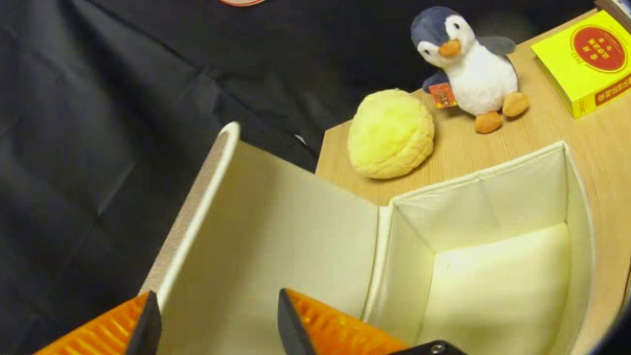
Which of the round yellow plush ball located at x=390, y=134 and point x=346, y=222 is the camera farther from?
It would be the round yellow plush ball located at x=390, y=134.
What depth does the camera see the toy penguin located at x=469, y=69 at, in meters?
The camera is 0.44 meters from the toy penguin located at x=469, y=69.
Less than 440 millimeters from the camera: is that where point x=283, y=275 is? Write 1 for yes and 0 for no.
1
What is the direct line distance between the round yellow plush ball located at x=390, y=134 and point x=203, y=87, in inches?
About 27 inches.
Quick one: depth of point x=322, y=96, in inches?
38 inches.
